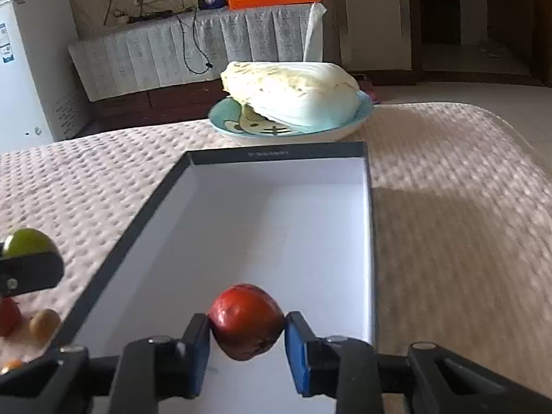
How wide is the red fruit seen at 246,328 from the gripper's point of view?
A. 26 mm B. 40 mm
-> A
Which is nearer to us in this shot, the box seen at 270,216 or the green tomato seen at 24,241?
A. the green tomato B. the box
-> A
